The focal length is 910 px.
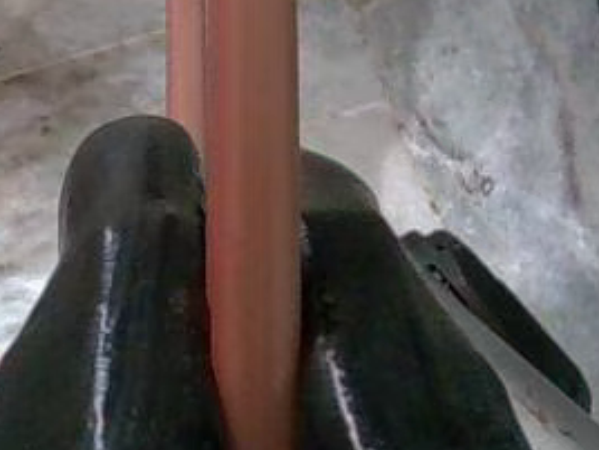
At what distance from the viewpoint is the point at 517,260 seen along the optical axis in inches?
26.12

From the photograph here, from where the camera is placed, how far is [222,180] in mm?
63

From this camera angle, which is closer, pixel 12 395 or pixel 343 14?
pixel 12 395

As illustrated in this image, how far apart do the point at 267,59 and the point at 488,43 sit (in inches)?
23.60

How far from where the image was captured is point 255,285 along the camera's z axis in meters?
0.062

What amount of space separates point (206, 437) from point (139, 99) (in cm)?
57.7

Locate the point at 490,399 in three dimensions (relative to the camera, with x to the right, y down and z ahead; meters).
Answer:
(0.012, 0.011, 0.062)

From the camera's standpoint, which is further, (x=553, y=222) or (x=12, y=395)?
(x=553, y=222)

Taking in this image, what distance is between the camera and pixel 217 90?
6.4 cm

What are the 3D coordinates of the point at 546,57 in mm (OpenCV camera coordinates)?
(167, -116, 645)

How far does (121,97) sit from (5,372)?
0.573 metres

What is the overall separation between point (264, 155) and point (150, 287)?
0.012 metres

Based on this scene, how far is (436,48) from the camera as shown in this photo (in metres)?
0.634

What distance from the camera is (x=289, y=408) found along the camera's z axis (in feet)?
0.203

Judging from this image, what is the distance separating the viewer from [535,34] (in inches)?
25.25

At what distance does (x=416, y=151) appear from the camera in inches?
25.35

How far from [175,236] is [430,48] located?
590 millimetres

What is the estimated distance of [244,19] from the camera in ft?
0.209

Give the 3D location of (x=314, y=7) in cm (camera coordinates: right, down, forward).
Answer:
(1.0, -14.9, 62.0)
